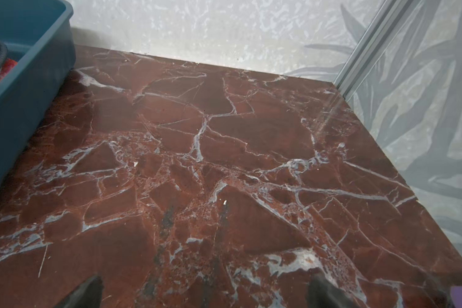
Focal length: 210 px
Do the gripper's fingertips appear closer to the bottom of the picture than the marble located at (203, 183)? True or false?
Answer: True.
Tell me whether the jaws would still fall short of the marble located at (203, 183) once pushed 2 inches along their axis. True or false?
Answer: True.
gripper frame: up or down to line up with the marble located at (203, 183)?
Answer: Down.
